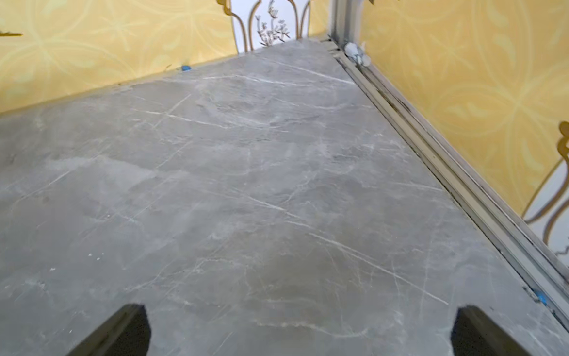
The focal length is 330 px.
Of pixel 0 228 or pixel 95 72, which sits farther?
pixel 95 72

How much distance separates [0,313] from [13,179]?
0.461 feet

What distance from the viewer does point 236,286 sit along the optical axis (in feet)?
0.907

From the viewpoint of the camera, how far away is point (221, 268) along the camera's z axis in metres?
0.286

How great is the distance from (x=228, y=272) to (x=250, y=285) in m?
0.021

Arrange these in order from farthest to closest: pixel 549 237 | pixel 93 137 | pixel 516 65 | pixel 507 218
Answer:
pixel 93 137
pixel 507 218
pixel 549 237
pixel 516 65

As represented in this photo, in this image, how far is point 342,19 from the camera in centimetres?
51.3

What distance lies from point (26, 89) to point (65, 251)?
0.883 feet

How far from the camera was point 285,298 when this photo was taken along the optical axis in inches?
10.60

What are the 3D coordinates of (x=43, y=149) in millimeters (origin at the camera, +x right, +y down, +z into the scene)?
(-272, -32, 379)

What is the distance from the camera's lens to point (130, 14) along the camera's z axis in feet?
1.374

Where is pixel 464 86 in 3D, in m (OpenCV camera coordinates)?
(0.200, -0.095, 0.347)

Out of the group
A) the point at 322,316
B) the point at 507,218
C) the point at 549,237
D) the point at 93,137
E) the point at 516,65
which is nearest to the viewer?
the point at 322,316

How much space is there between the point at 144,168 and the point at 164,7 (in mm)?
219

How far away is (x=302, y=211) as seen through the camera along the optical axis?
315mm

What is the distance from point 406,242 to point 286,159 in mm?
141

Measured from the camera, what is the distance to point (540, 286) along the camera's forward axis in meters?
0.281

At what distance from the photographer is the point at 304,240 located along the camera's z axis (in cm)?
29.8

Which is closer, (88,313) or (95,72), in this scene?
(88,313)

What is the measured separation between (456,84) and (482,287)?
0.673ft

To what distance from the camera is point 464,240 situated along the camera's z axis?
0.291 meters

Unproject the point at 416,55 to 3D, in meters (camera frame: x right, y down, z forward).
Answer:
(0.172, -0.148, 0.403)

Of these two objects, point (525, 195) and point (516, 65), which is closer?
point (516, 65)
